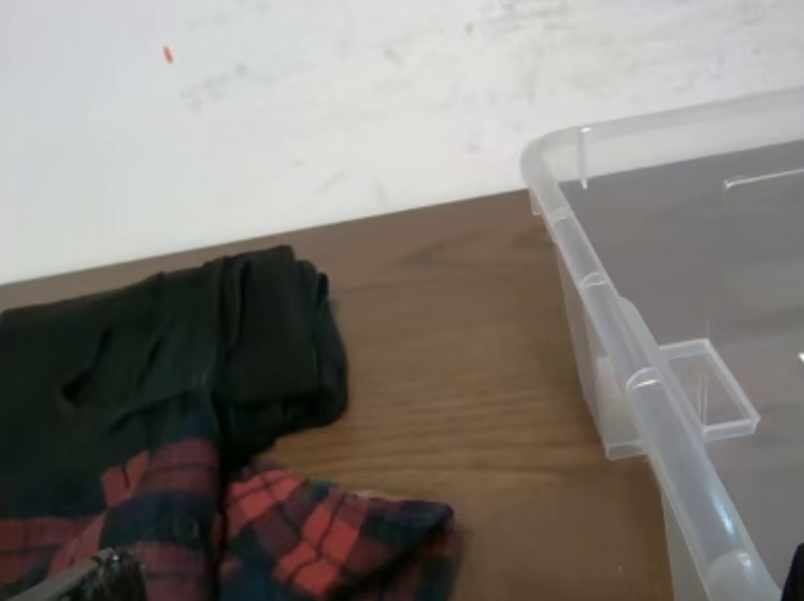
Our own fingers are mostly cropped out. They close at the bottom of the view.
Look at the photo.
remaining stroke from the fingertips to the plaid shirt seen at (300, 568) (meters): 0.11
remaining stroke from the fingertips to the black garment seen at (52, 393) (meters): 0.28
the plaid shirt seen at (300, 568) left or right of hand: left
fingertip-to-black garment seen at (52, 393) lateral offset (meters; use signs: + is left): 0.24
